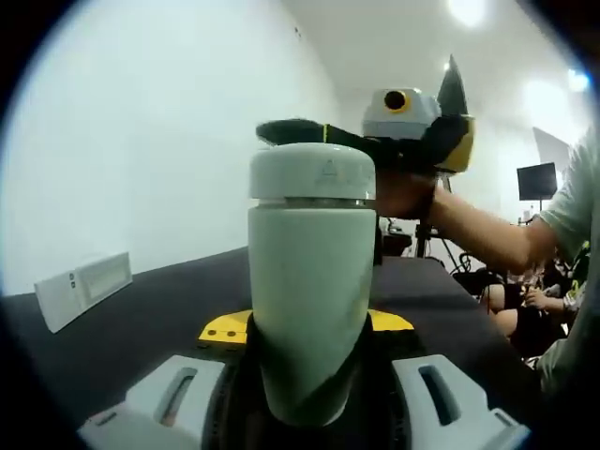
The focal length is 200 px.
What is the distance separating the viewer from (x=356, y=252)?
75 millimetres

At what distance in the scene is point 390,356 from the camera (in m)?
0.06

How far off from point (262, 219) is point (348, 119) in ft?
8.39

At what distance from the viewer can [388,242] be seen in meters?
1.10

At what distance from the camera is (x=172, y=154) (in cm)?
41.8

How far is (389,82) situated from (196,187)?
2392mm

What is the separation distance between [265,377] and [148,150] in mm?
512

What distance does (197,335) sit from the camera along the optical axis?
179 millimetres

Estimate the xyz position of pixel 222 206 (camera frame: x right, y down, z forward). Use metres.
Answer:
(-0.270, -0.063, 0.620)

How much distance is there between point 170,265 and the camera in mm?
424

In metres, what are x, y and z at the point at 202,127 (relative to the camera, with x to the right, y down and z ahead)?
(-0.310, -0.298, 0.495)

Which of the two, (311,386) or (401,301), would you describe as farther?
(401,301)

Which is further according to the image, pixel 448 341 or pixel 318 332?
pixel 448 341

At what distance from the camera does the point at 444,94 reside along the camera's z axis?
53.2 cm

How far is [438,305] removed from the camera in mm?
245

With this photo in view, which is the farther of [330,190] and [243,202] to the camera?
[243,202]

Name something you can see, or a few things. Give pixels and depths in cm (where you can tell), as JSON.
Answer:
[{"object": "pale green cup", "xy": [309, 281], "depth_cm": 7.1}, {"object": "monitor", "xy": [536, 178]}, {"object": "white box", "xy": [84, 285]}, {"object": "dark table", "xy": [141, 319]}, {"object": "white lid", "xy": [312, 173], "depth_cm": 6.8}]

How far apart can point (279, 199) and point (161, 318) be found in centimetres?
25.4
